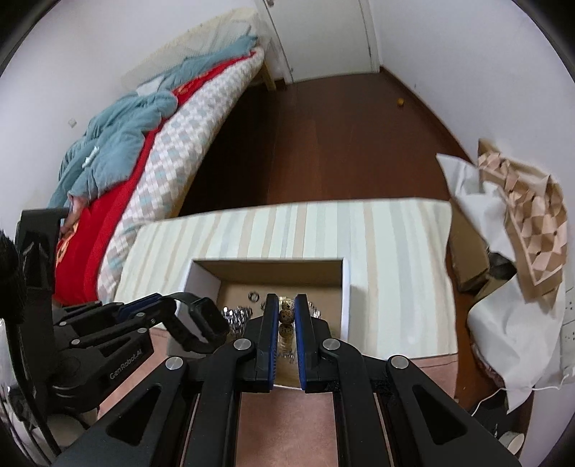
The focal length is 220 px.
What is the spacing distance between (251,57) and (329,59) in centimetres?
86.3

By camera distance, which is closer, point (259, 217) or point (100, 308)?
point (100, 308)

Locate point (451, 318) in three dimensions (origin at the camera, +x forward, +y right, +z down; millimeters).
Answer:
(220, 219, 98)

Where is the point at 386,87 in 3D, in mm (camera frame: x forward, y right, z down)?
(1324, 820, -1275)

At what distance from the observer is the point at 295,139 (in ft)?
3.94

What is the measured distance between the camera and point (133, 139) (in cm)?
53.8

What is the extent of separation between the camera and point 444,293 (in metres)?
0.22

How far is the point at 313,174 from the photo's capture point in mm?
1010

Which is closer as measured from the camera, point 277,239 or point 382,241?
point 382,241

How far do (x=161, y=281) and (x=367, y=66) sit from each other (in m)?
2.34

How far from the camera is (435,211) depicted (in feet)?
0.93

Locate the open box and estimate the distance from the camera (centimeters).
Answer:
(267, 278), 26.4 centimeters

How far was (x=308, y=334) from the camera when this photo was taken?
83mm

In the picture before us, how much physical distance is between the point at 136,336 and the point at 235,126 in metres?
1.72

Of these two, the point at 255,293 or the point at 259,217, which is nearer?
the point at 255,293

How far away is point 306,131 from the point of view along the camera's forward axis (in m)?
1.21

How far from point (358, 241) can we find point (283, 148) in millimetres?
1055

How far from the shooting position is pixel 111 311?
14.6 centimetres
